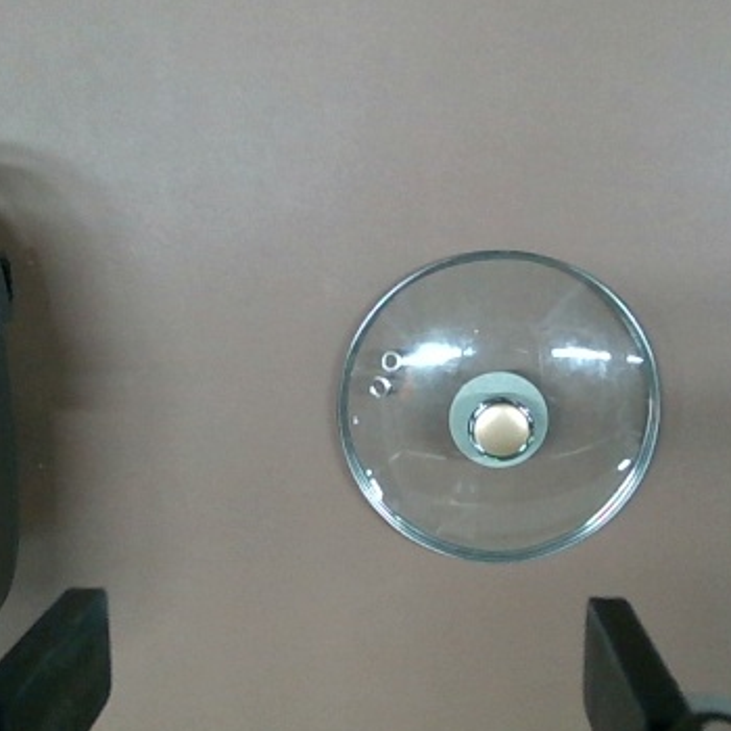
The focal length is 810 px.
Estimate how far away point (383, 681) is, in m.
0.646
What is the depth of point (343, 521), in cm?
62.8
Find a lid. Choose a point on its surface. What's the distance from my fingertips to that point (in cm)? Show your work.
Where the fingertips would meet: pixel (348, 640), depth ≈ 16.4 cm
Lid: pixel (498, 408), depth ≈ 55.9 cm
Forward = object depth - fingertip depth = 55.9 - 16.4 = 39.5 cm
Right of the fingertips ≈ 7.8 cm
Down from the fingertips ≈ -1.2 cm
Straight-line distance = √(forward² + right² + down²) = √(39.5² + 7.8² + (-1.2)²) = 40.3 cm
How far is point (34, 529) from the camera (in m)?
0.637
